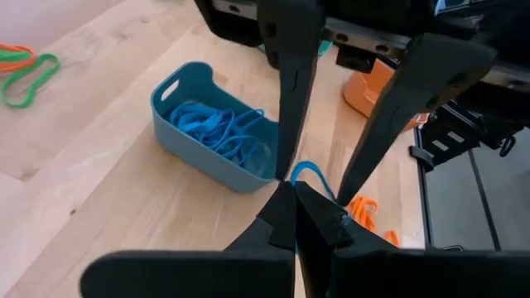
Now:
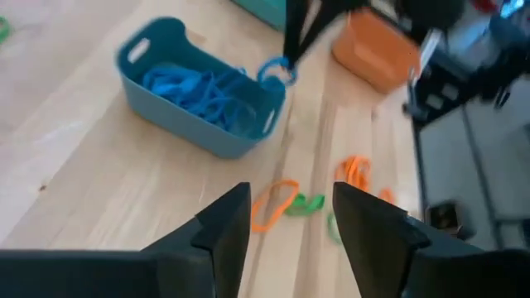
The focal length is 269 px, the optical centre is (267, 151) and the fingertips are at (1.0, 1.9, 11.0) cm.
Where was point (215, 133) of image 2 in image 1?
[232, 170]
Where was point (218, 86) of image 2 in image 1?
[237, 124]
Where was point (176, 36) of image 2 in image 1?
[204, 79]
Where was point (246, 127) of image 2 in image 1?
[260, 164]
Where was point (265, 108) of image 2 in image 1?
[279, 147]
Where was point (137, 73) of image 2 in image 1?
[166, 110]
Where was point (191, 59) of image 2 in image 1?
[215, 98]
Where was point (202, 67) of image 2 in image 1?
[224, 106]
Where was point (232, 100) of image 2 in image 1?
[249, 138]
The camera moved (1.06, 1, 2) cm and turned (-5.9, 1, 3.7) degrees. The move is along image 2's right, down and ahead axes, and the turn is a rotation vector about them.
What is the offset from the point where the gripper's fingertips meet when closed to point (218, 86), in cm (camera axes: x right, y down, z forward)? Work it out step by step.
Same point in image 1: (237, 124)
Lens distortion: small
With the camera's turn undone = (237, 124) rotated by (5.9, -1, -3.7) degrees = (229, 98)
Parallax in y = 98 - 86 = 12 px
Pixels from centre = 98 - 151 = -53 px
Depth = (focal length * move down - pixels from centre * move ahead) / parallax = (269 * 1 - (-53) * 2) / 12 = (269 - (-106)) / 12 = 375 / 12 = 31.2 cm
Right of the camera = (x - centre x) * depth / focal length = (218 - 267) * 31.2 / 269 = -5.7 cm
Down from the camera = (y - centre y) * depth / focal length = (86 - 151) * 31.2 / 269 = -7.5 cm
From the fingertips = (right, down, depth) - fingertips = (-5.7, -7.5, 31.2) - (1.0, 1.9, 11.0) = (-6.7, -9.4, 20.2) cm
Is that point where the fingertips would close? no
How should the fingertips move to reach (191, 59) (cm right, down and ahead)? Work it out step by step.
Same point in image 1: (215, 98)
Lens distortion: small
With the camera's turn undone = (215, 98) rotated by (5.9, -1, -3.7) degrees = (204, 72)
Parallax in x = 204 - 191 = 13 px
Pixels from centre = 204 - 267 = -63 px
Depth = (focal length * move right - pixels from centre * move ahead) / parallax = (269 * 1.06 - (-63) * 2) / 13 = (285.14 - (-126)) / 13 = 411.14 / 13 = 31.6 cm
Right of the camera = (x - centre x) * depth / focal length = (191 - 267) * 31.6 / 269 = -8.9 cm
Down from the camera = (y - centre y) * depth / focal length = (59 - 151) * 31.6 / 269 = -10.8 cm
From the fingertips = (right, down, depth) - fingertips = (-8.9, -10.8, 31.6) - (1.0, 1.9, 11.0) = (-9.9, -12.7, 20.6) cm
Is that point where the fingertips would close? no
